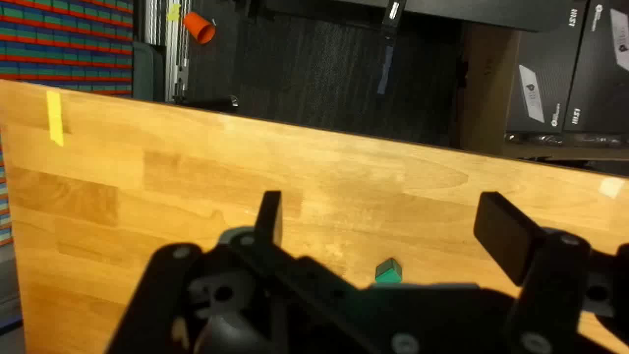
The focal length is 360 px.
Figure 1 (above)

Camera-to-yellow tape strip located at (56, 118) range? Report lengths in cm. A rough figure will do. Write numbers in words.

Sixty-one centimetres

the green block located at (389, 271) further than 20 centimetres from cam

Yes

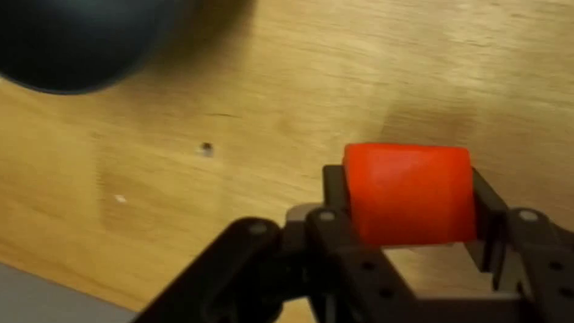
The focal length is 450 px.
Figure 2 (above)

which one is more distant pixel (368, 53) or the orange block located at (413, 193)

Pixel (368, 53)

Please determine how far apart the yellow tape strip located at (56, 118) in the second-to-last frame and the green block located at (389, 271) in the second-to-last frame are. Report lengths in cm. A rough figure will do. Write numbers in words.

Sixty centimetres

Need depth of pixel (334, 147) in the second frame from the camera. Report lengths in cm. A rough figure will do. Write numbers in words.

Twenty-five centimetres

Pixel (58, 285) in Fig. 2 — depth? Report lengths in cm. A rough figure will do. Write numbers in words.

Thirty-seven centimetres

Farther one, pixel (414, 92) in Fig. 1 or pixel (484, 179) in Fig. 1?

Pixel (414, 92) in Fig. 1

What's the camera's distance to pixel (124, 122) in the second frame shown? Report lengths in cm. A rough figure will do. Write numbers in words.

Thirty centimetres

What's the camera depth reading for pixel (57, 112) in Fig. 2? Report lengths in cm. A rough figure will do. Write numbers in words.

Thirty-two centimetres

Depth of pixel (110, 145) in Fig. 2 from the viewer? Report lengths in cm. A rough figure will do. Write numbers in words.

Thirty-one centimetres

